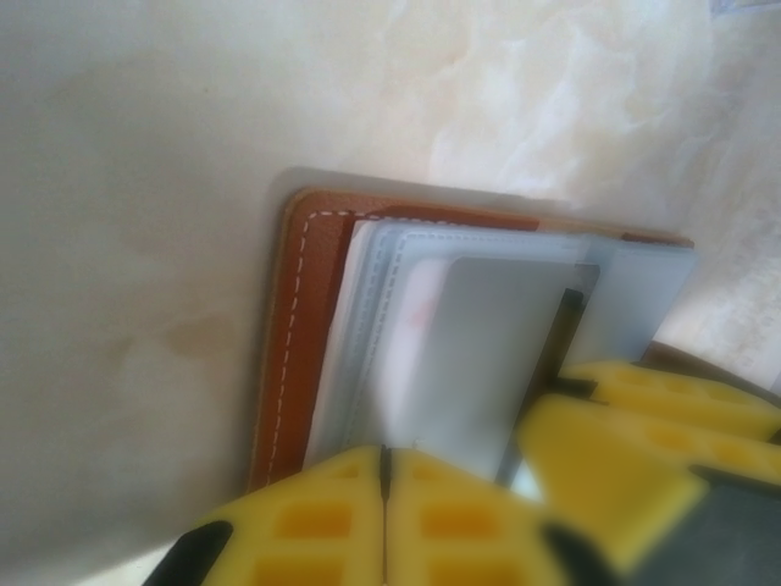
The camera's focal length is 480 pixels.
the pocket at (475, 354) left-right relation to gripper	right
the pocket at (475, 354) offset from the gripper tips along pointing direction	1.3cm
